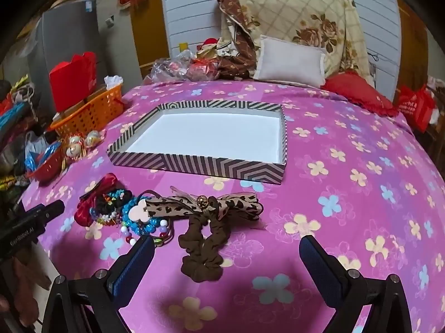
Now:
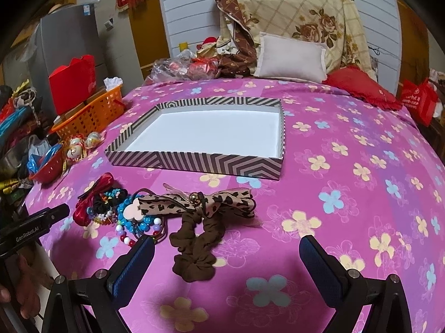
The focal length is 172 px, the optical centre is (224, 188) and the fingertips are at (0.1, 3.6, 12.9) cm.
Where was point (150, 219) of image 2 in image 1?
[157, 220]
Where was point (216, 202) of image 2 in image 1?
[228, 206]
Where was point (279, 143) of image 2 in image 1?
[281, 149]
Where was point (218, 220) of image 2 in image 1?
[224, 223]
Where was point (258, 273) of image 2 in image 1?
[263, 273]
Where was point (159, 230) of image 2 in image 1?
[166, 231]
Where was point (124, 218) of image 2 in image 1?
[129, 219]
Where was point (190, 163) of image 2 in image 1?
[194, 166]
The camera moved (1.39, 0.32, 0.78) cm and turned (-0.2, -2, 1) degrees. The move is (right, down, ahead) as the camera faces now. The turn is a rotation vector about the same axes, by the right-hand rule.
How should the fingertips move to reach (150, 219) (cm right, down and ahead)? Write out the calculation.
Same point in image 1: (157, 220)
Lens distortion: too large to triangulate
Depth by eye ≈ 19.4 cm
Right of the camera ≈ -9.0 cm
Down from the camera ≈ 3.8 cm
Offset = (right, down, depth) - fingertips = (-9.0, 3.8, 19.4) - (0.1, 3.6, 12.9) = (-9.1, 0.2, 6.5) cm
Between the fingers? no
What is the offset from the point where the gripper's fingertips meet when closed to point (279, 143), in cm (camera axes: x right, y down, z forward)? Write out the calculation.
Same point in image 1: (281, 149)
Lens distortion: small
With the camera's turn undone = (281, 149) rotated by (0.2, 2, -1) degrees = (287, 147)
Parallax in x = 287 - 279 = 8 px, too small to triangulate
Depth by eye ≈ 26.2 cm
Right of the camera ≈ 8.9 cm
Down from the camera ≈ -7.2 cm
Offset = (right, down, depth) - fingertips = (8.9, -7.2, 26.2) - (0.1, 3.6, 12.9) = (8.8, -10.8, 13.3) cm
Between the fingers? no
